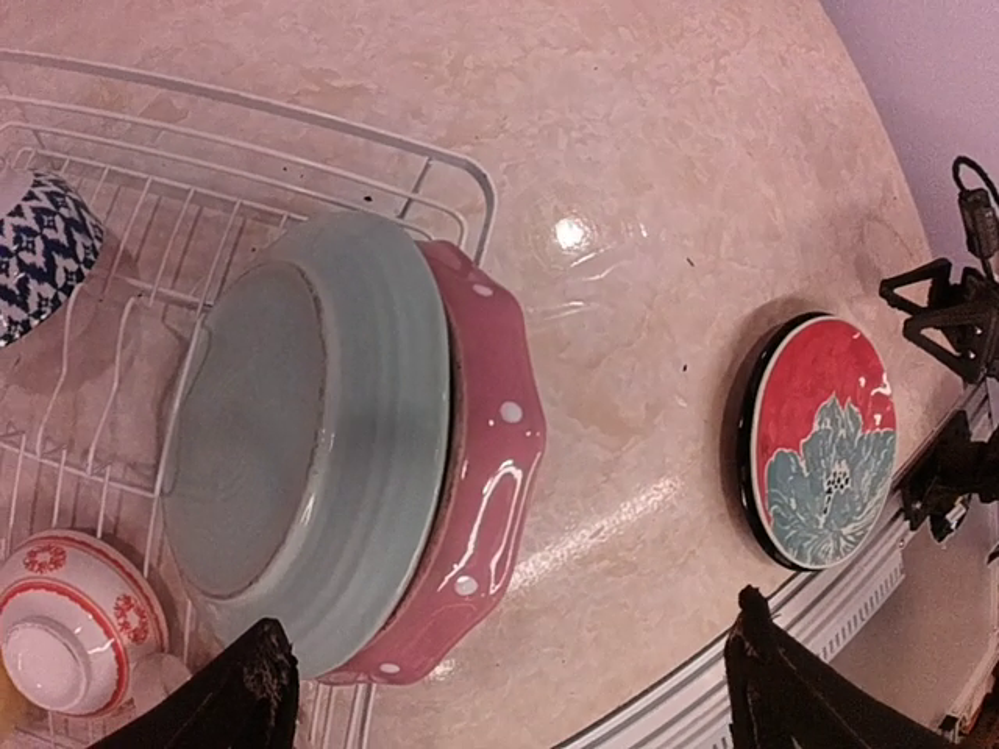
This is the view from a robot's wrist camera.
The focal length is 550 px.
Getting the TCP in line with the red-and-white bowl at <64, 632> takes 21 centimeters left and 10 centimeters down.
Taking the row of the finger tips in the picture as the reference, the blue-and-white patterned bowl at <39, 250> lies above it.
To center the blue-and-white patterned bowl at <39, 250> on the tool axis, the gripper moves 20 centimeters left and 6 centimeters up.
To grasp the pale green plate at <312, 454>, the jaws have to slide left.
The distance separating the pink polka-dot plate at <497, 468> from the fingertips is 7 centimeters.
